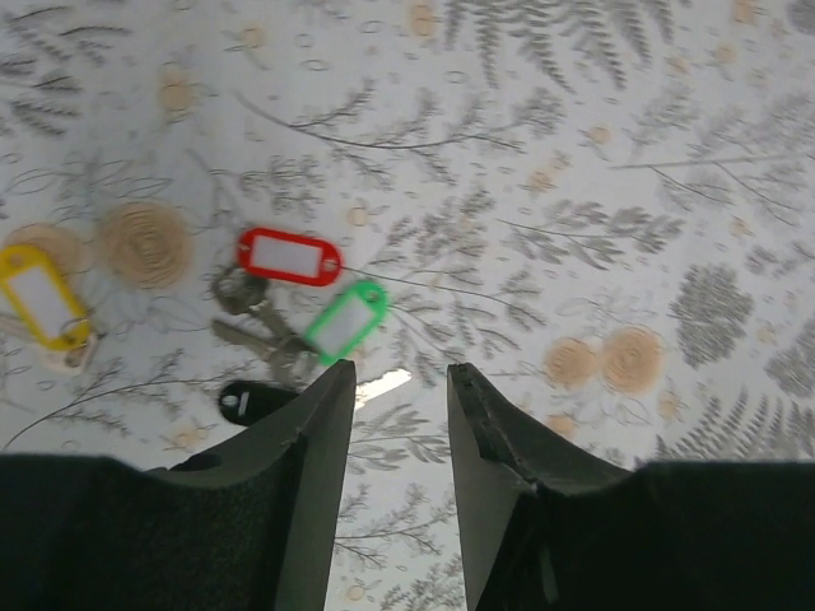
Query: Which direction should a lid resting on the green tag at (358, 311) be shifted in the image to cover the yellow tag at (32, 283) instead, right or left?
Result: Left
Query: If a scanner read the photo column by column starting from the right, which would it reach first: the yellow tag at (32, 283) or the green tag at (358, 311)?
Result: The green tag
